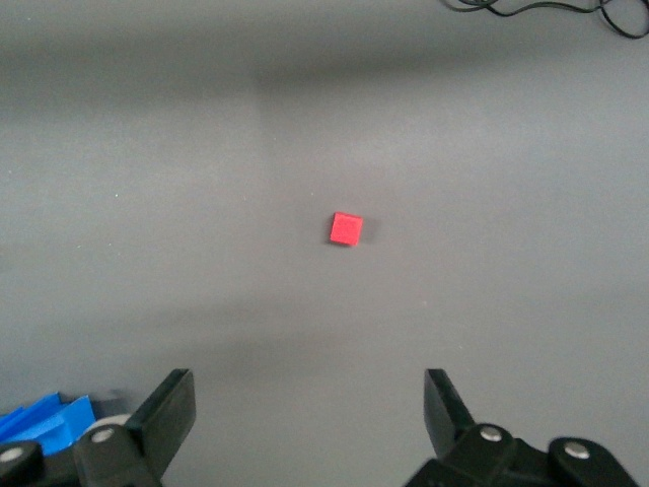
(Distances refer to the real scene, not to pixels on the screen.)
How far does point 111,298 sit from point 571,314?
659 mm

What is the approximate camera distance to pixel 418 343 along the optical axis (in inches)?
22.20

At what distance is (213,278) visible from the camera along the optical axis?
552 mm

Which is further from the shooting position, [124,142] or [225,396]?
[225,396]

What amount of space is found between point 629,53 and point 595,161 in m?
0.142

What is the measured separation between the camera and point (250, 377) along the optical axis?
22.51 inches

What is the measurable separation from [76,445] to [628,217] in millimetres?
657

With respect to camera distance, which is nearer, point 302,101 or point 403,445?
point 302,101

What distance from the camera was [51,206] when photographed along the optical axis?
54.0 centimetres

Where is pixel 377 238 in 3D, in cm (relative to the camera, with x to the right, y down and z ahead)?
(7.0, -0.8, 54.4)

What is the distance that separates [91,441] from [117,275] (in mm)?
506

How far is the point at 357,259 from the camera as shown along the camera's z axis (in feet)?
1.797

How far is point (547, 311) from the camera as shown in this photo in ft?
1.828

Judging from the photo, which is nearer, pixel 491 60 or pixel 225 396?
pixel 491 60

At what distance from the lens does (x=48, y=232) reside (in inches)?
21.46

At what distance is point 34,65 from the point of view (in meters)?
0.514

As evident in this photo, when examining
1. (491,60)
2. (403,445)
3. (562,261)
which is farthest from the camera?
(403,445)

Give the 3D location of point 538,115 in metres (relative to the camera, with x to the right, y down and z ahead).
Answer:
(0.283, -0.174, 0.520)

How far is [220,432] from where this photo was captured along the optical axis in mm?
583

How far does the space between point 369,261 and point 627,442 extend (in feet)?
1.571

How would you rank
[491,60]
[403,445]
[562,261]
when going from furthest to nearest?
[403,445] → [562,261] → [491,60]

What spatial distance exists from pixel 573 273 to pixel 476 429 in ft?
1.766

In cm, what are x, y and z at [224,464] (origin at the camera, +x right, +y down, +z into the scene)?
(-15.5, 33.2, 59.0)
